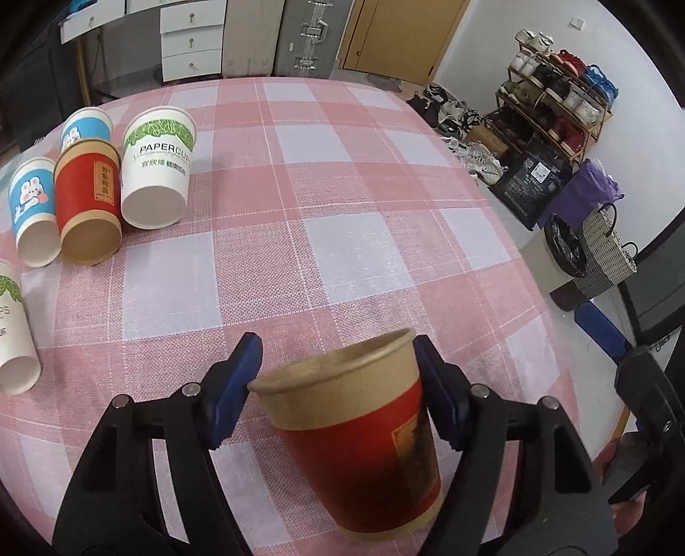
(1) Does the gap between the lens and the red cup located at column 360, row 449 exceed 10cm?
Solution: No.
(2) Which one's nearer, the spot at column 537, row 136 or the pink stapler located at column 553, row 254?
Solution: Not in this picture.
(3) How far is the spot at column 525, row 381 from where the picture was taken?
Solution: 18.4cm.
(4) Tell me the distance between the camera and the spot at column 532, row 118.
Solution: 111.9cm.
